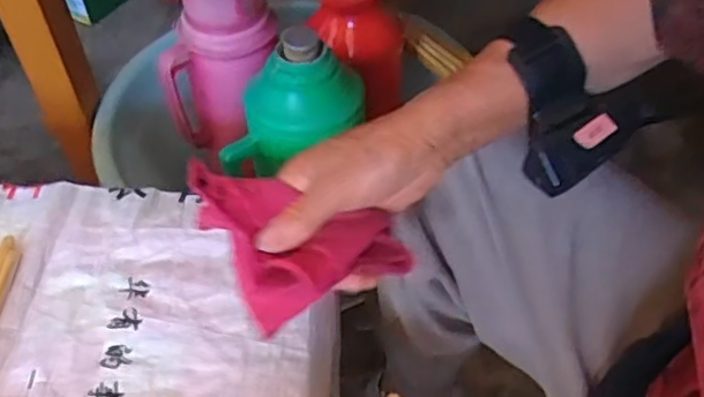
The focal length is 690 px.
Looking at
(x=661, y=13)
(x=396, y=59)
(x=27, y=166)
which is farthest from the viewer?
(x=27, y=166)

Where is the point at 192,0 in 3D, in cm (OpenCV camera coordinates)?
(-17.3, -21.4, 74.9)

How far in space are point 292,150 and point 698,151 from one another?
0.484 meters

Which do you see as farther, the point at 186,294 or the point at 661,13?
the point at 186,294

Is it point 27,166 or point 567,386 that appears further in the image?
point 27,166

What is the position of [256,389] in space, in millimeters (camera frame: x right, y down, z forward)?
(-66, 133, 483)

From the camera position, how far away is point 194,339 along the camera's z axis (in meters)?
0.511

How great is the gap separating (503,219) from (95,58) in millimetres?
976

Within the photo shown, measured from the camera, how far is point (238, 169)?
710 millimetres

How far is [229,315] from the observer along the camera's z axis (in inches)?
20.43

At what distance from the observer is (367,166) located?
15.18 inches

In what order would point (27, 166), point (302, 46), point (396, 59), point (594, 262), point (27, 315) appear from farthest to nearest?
point (27, 166)
point (396, 59)
point (302, 46)
point (27, 315)
point (594, 262)

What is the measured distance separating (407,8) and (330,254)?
2.442 feet

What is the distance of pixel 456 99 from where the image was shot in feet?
1.281

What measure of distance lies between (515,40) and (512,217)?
0.125m

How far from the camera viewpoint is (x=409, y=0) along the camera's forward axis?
1.054m

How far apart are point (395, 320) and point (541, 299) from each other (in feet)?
0.473

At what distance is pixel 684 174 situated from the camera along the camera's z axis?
2.739ft

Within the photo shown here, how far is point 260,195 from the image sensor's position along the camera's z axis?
1.300 feet

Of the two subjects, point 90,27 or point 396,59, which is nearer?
point 396,59

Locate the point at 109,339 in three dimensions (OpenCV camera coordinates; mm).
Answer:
(-180, 105, 514)

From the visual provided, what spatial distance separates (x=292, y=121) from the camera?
67.1 centimetres

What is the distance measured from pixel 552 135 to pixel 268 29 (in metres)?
0.449
